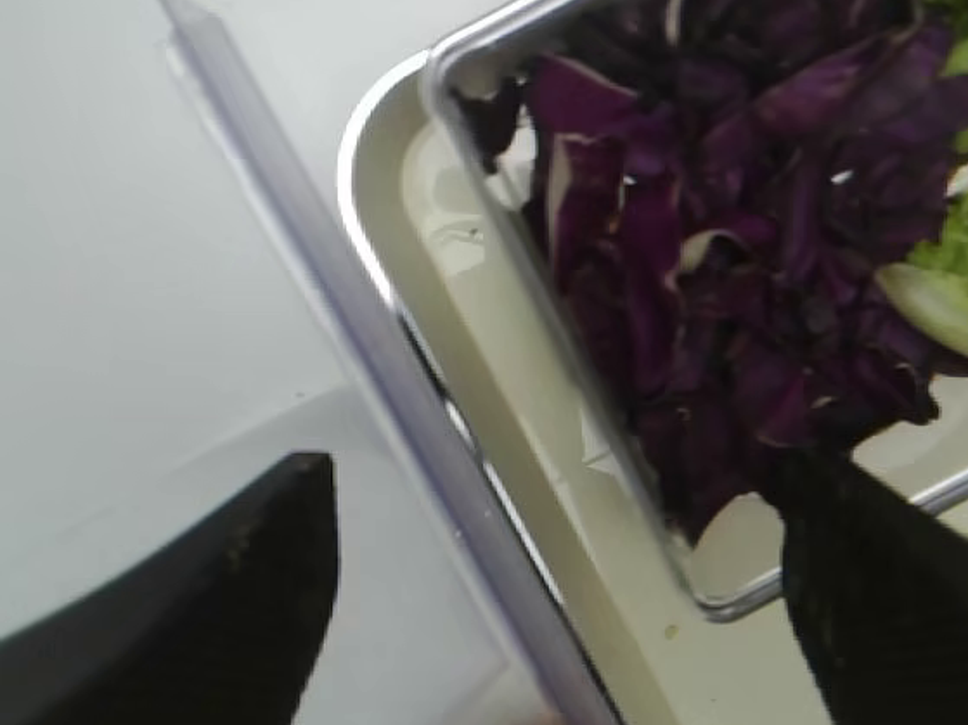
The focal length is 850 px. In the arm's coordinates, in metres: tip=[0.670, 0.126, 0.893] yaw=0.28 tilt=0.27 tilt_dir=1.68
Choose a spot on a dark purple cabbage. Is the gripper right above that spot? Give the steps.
Dark purple cabbage: pixel (748, 127)
Going straight down, the gripper lands at: (538, 374)
Error right in the image ~ 0.048 m
Error up in the image ~ 0.061 m
Image right, in the arm's axes = (cos(yaw), sin(yaw)) = (cos(0.28), sin(0.28)) = (0.961, 0.276)
Image up, in the arm's axes = (-sin(yaw), cos(yaw)) = (-0.276, 0.961)
Move = error right * image right + error up * image up = 0.048 * (0.961, 0.276) + 0.061 * (-0.276, 0.961) = (0.029, 0.072) m
Target = tip + move = (0.670, 0.126) + (0.029, 0.072) = (0.699, 0.198) m
Distance to move = sqrt(0.029**2 + 0.072**2) = 0.078 m
Lined up (within 0.02 m)? 0.078 >= 0.02, so no
